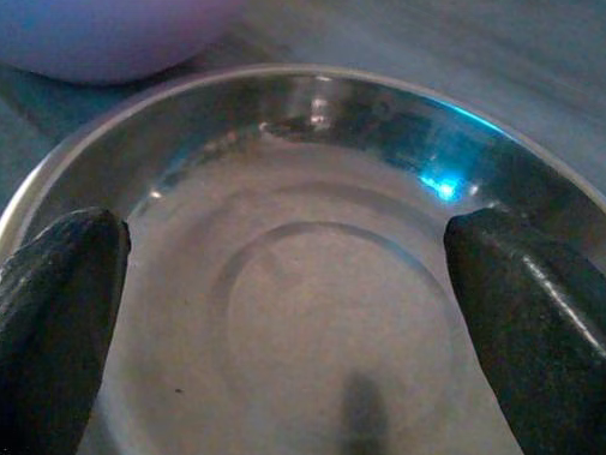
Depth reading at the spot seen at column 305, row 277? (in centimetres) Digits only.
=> 13.6
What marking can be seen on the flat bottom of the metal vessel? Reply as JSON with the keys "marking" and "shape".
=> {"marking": "faint ring", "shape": "circular"}
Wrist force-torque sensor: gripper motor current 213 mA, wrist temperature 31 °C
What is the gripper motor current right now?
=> The gripper motor current is 213 mA.
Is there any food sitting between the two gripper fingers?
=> No, there isn't.
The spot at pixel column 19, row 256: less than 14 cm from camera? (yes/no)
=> Yes.
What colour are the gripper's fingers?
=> Black or dark grey.
